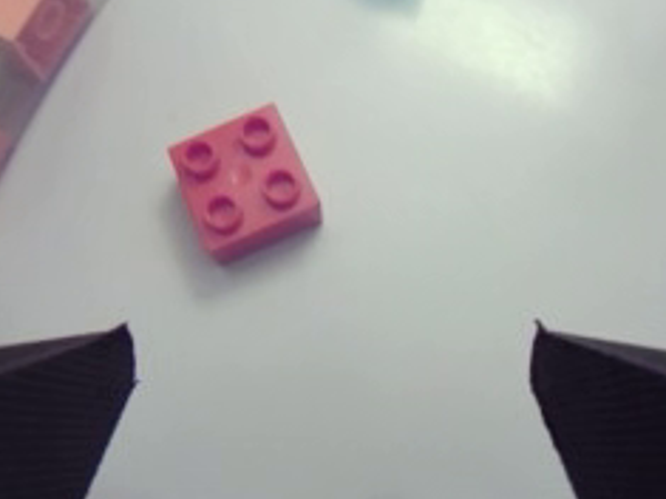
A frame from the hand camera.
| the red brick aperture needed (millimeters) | 32 |
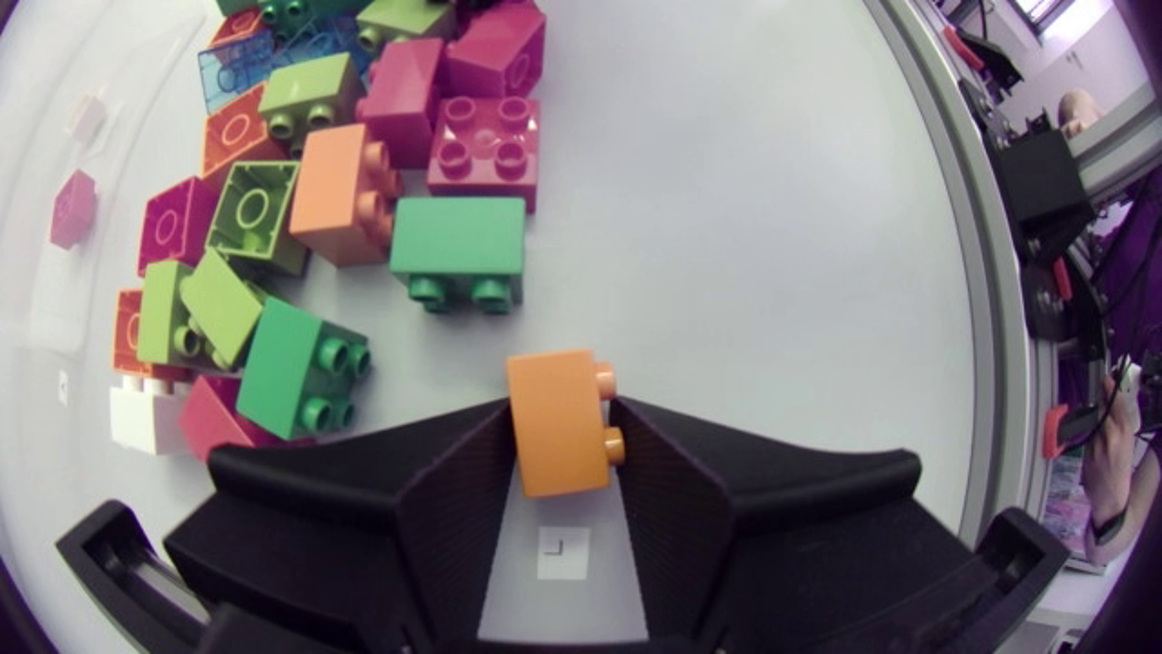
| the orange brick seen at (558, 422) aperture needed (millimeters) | 20 |
